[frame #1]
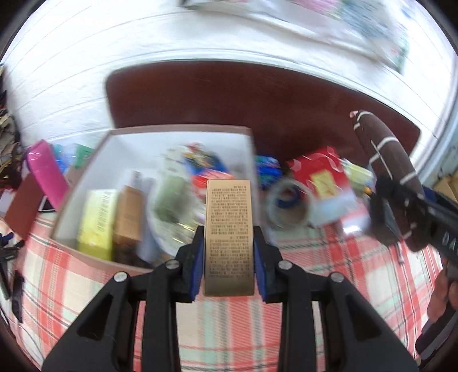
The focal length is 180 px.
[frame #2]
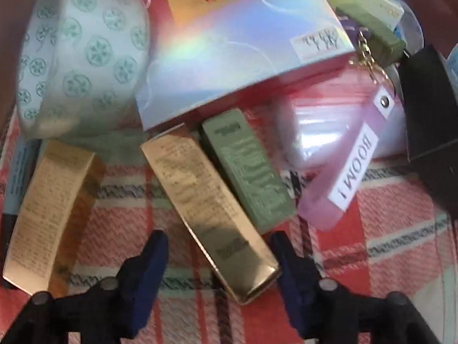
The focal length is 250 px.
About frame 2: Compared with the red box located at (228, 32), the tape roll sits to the left in the photo.
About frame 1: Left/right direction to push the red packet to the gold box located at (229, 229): left.
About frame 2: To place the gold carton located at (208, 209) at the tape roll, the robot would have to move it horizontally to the left in the image.
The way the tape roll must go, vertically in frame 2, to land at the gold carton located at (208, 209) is down.
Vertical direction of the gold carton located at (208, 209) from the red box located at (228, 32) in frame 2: down
